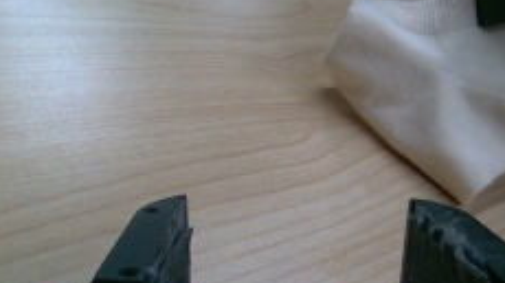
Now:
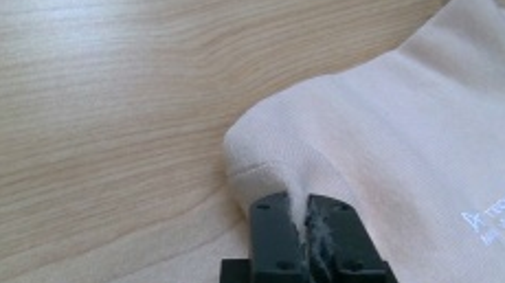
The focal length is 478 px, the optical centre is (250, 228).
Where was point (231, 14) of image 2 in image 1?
[302, 41]
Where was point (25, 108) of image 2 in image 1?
[185, 75]
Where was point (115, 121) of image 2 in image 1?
[242, 90]
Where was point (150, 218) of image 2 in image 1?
[274, 143]
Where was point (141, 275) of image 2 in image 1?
[275, 172]
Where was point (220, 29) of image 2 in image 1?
[297, 48]
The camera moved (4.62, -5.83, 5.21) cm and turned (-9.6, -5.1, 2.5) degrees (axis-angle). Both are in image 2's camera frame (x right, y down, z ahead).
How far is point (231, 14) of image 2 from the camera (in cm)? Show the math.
Match in image 1: (302, 41)
Lens distortion: small
Without the rotation = (302, 41) rotated by (9.6, 5.1, -2.5) degrees = (341, -66)
Shift in x = 341 − 231 = 110 px
Pixels from centre = 341 − 250 = 91 px
Depth = (focal length × move right − pixels from centre × move ahead) / shift = (478 × 4.62 − 91 × 5.21) / 110 = (2208.36 − 474.11) / 110 = 1734.25 / 110 = 15.8 cm
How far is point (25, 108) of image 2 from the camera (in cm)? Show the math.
Match in image 1: (185, 75)
Lens distortion: small
Without the rotation = (185, 75) rotated by (9.6, 5.1, -2.5) degrees = (216, -15)
Shift in x = 216 − 25 = 191 px
Pixels from centre = 216 − 250 = -34 px
Depth = (focal length × move right − pixels from centre × move ahead) / shift = (478 × 4.62 − (-34) × 5.21) / 191 = (2208.36 − (-177.14)) / 191 = 2385.5 / 191 = 12.5 cm
